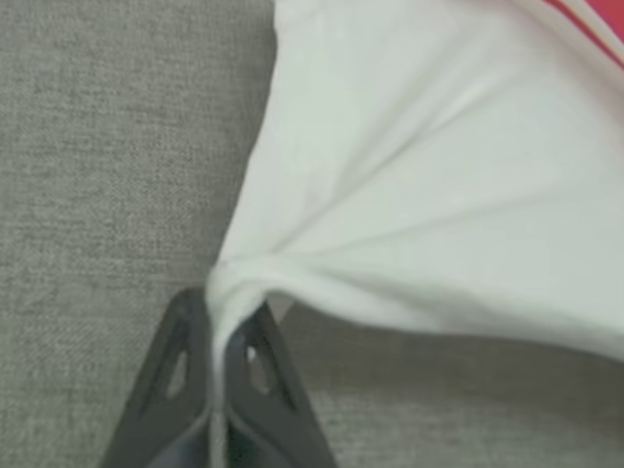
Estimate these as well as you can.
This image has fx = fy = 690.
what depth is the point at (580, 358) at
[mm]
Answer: Around 157 mm
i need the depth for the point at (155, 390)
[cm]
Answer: Around 8.2 cm
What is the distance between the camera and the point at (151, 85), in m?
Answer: Around 0.159 m
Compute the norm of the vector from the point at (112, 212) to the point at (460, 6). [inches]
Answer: Around 4.0 in
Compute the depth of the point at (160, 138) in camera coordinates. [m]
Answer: Around 0.151 m
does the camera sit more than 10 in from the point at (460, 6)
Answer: No
